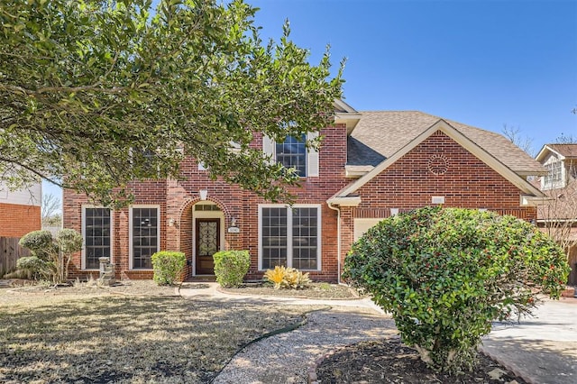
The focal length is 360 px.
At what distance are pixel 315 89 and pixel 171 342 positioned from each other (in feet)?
15.0

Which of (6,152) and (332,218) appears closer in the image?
(6,152)

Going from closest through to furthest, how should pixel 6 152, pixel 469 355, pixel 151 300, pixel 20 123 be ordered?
1. pixel 469 355
2. pixel 20 123
3. pixel 6 152
4. pixel 151 300

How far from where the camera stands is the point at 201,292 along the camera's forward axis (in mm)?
10562

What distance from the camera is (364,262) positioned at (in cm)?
436

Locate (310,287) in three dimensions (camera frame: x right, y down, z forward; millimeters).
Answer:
(686, 2953, 11188)

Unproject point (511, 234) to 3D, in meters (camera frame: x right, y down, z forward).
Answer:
(2.49, 0.48, 4.02)

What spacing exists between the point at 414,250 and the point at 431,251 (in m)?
0.18

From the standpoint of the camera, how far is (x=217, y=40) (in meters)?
3.51

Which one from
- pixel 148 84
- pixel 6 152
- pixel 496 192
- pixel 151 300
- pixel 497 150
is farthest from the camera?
pixel 497 150

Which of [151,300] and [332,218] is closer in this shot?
[151,300]

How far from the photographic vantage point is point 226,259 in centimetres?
1109

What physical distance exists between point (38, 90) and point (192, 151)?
2464mm

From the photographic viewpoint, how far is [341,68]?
224 inches

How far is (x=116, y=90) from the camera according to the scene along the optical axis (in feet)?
10.8

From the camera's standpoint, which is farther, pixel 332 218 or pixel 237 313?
pixel 332 218

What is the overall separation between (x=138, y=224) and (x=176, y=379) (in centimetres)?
930

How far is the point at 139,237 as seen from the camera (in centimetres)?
1268

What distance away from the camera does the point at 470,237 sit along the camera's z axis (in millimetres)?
4000

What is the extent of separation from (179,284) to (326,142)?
22.2 feet

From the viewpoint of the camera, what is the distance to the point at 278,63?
516 cm

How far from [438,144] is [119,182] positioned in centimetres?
928

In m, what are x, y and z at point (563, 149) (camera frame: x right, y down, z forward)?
(13.26, -2.06, 17.34)
